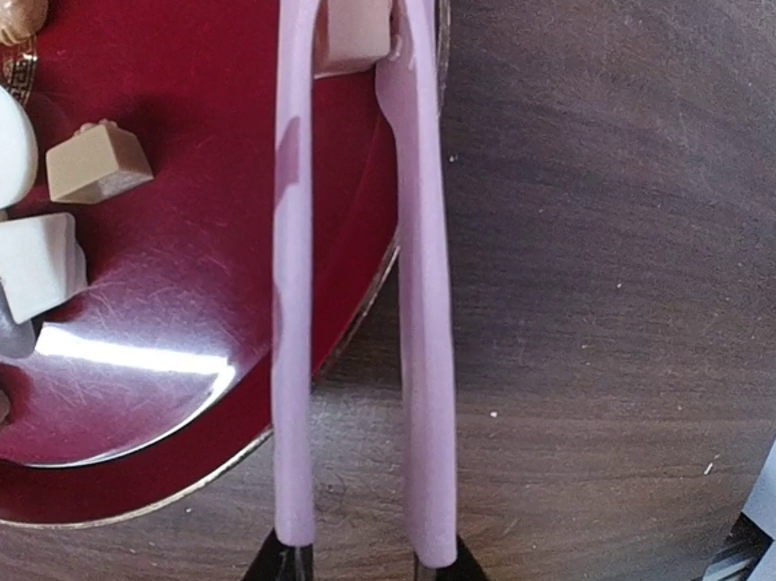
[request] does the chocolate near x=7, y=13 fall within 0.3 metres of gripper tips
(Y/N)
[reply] Y.
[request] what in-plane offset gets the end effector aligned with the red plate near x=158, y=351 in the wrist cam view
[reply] Needs 0.061 metres left and 0.018 metres up to point at the red plate.
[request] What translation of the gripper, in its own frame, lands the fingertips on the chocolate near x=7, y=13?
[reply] The fingertips will meet the chocolate near x=7, y=13 after a gripper-frame move of 0.095 metres left, 0.122 metres up and 0.040 metres forward.
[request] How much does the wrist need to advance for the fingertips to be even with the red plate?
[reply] Still 0.046 metres.
